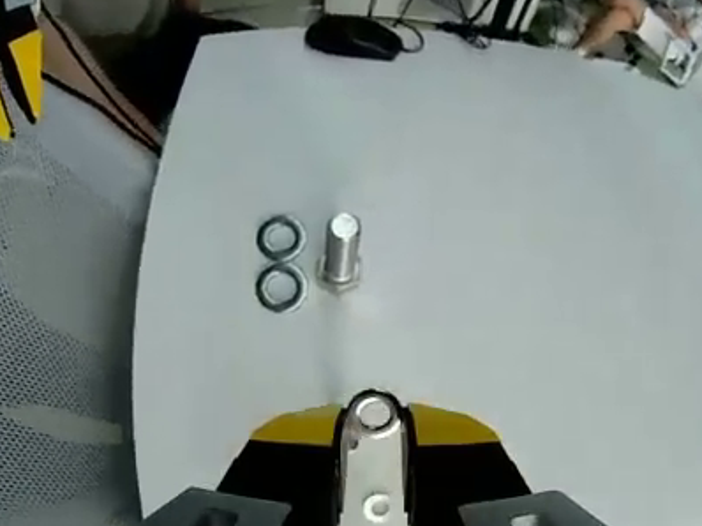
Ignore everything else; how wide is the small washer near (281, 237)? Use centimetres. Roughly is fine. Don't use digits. Four centimetres
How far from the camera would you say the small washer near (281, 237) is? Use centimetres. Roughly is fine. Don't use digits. Twenty-seven centimetres
